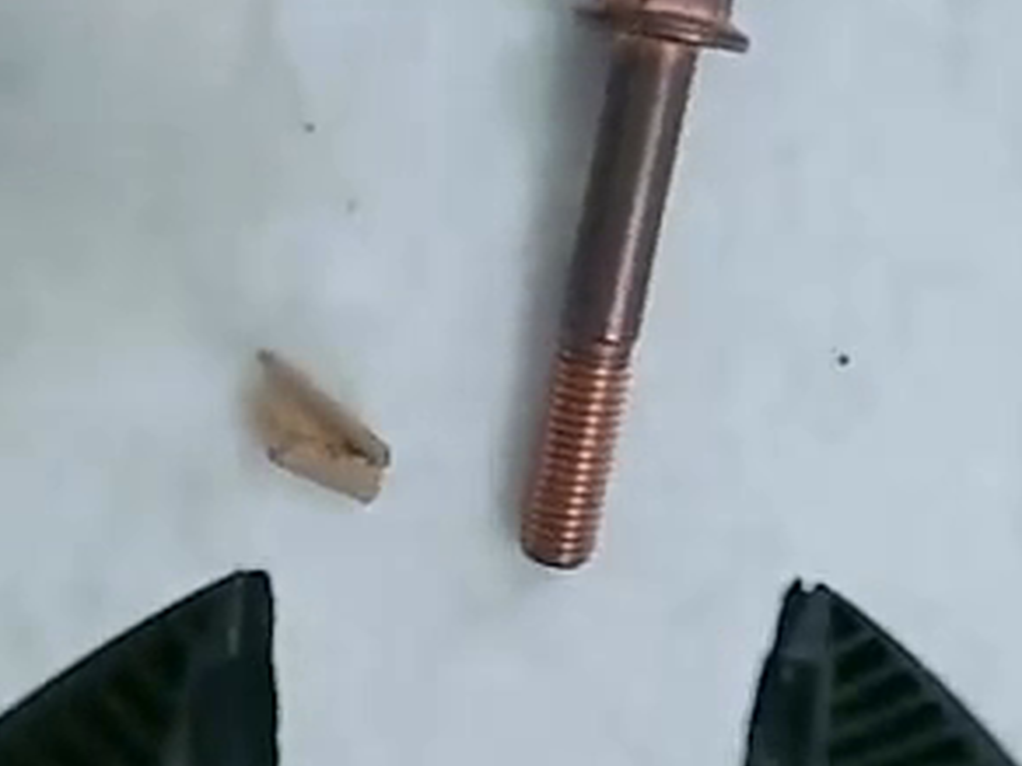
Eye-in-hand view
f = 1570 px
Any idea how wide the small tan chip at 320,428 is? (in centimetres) 1.1
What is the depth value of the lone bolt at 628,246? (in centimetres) 18.8
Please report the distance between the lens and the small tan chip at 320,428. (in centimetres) 19.8
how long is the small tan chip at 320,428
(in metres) 0.021
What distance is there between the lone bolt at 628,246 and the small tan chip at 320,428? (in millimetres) 45
